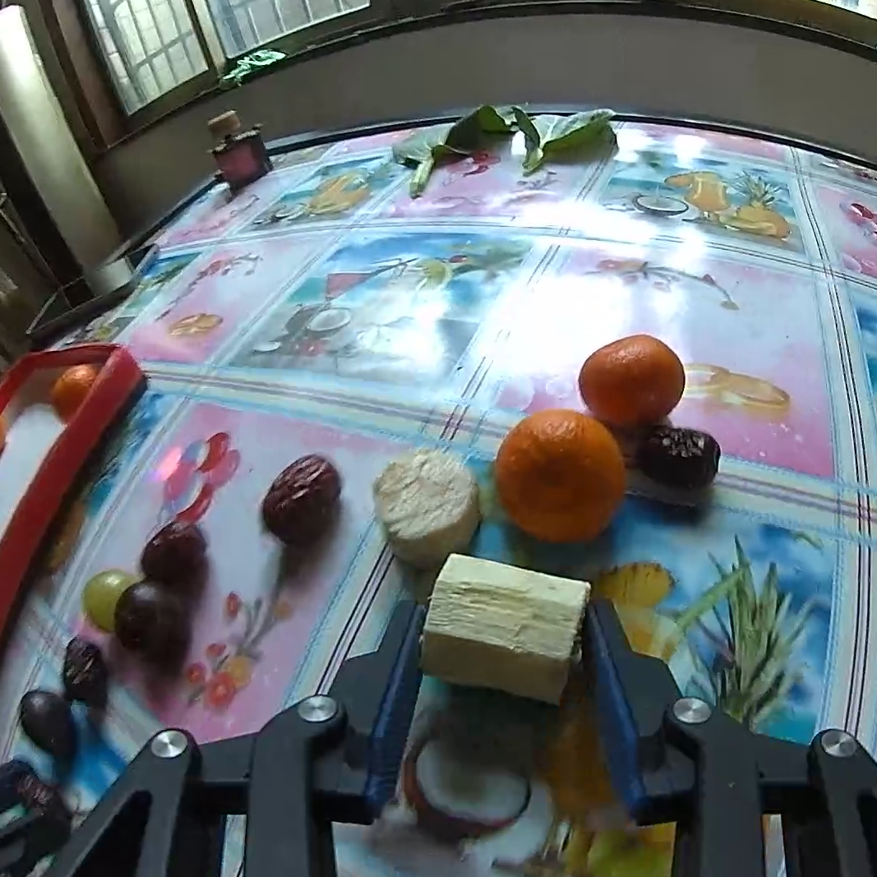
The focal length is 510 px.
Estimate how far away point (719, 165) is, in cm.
28.4
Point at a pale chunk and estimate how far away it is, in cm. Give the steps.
Location: (499, 628)
Endpoints: (428, 611), (575, 645)
Size in pixels = sqrt((575 - 428)^2 + (645 - 611)^2) = 151 px
Actual size ≈ 3.3 cm
Depth = focal length * actual size / size in pixels = 510 * 3.3 / 151 = 11.1 cm
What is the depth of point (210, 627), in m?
0.15
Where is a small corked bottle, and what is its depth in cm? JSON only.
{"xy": [239, 153], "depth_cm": 39.9}
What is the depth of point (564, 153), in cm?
31.5
